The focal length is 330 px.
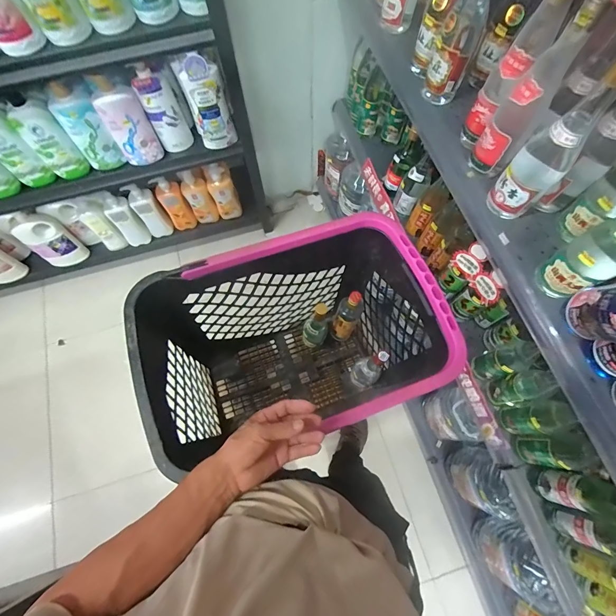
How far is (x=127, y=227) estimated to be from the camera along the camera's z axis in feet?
4.26

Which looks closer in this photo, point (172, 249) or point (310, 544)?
point (310, 544)

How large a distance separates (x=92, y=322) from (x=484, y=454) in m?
1.57

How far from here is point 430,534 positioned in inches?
41.44

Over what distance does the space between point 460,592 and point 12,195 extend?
5.773ft

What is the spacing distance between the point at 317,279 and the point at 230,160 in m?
0.63

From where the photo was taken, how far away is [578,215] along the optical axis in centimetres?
52.5

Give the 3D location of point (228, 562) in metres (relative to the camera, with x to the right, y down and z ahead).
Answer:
(-0.071, 0.226, 0.296)

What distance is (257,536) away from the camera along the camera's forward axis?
1.100 ft

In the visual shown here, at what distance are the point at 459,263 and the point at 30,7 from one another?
3.223 ft

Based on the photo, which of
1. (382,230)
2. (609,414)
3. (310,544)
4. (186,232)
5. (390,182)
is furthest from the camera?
(186,232)

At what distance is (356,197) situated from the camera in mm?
1197

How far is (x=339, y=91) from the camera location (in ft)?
3.74

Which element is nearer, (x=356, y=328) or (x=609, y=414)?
(x=609, y=414)

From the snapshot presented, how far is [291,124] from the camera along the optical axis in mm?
1211

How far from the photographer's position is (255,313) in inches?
33.75

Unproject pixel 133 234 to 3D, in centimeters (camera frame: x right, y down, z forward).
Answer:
(-70.1, -29.4, 133.8)

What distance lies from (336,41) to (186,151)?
22.13 inches

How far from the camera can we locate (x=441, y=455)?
1081 millimetres

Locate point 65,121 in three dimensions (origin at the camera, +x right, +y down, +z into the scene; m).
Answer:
(-0.629, -0.485, 0.865)

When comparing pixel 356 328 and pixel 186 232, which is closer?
pixel 356 328

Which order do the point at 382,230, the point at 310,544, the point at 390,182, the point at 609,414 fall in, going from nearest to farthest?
the point at 310,544
the point at 609,414
the point at 382,230
the point at 390,182

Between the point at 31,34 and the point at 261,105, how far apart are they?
1.967 feet
